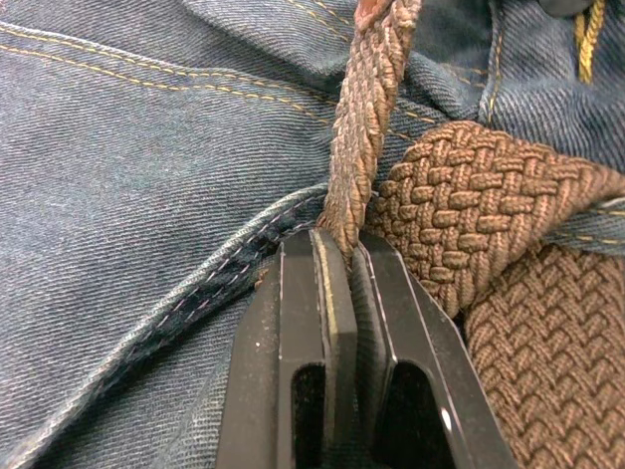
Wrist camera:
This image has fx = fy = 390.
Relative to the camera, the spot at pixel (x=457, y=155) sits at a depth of 8.4 centimetres.
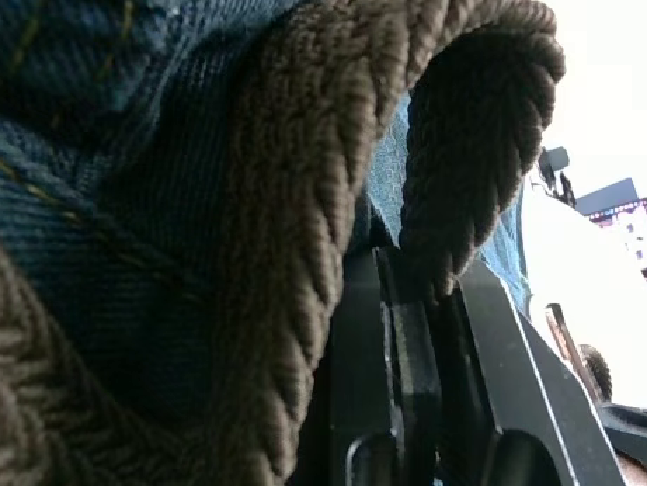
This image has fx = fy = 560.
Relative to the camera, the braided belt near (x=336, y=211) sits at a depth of 5.7 centimetres.
